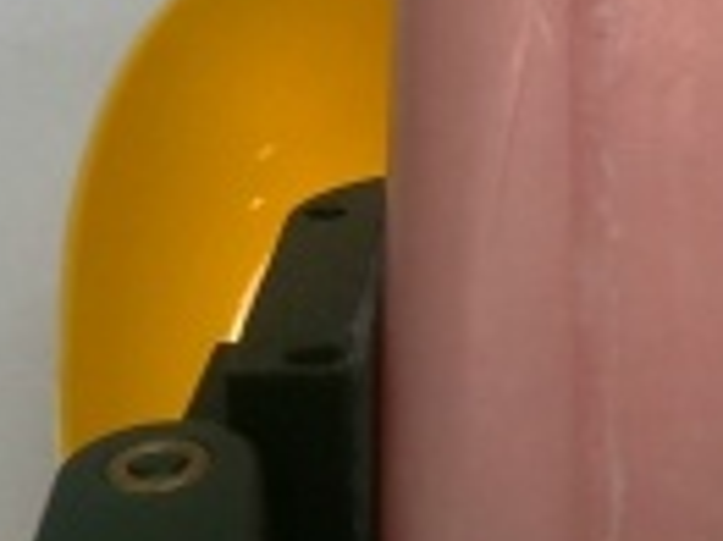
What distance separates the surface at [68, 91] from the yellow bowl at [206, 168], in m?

0.059 m

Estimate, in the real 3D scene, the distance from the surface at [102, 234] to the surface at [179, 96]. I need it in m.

0.024 m

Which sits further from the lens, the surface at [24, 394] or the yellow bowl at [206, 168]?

the surface at [24, 394]

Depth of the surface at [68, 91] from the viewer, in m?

0.218 m

